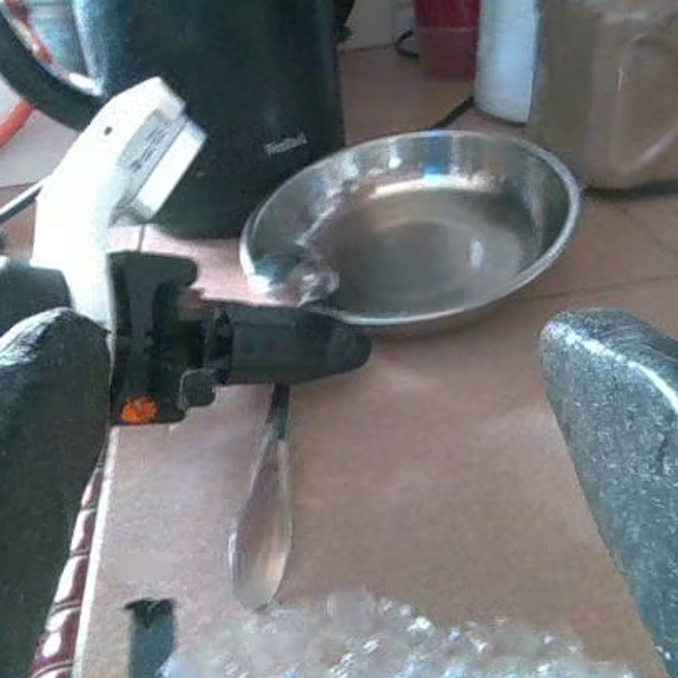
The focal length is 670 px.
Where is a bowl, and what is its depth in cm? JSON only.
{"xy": [411, 231], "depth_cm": 37.0}
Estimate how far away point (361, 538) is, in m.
0.222
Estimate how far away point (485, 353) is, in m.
0.293
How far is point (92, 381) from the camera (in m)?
0.093
